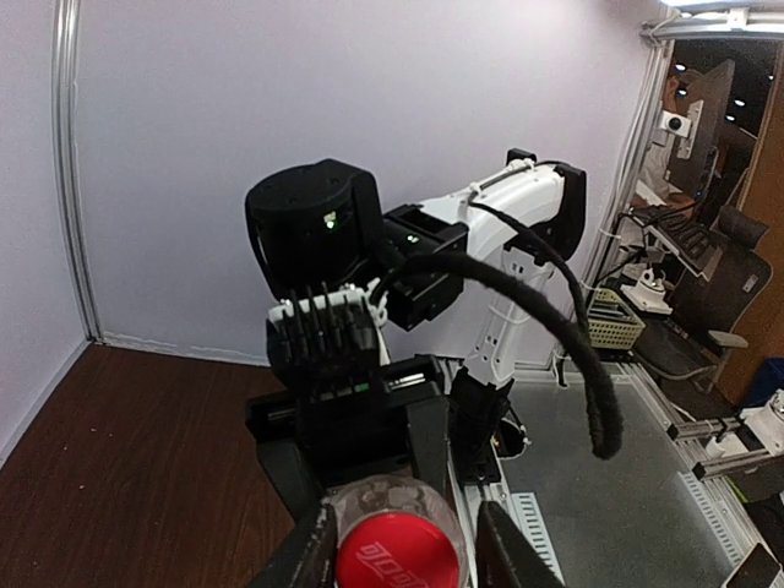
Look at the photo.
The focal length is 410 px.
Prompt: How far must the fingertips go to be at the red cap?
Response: 1.7 centimetres.

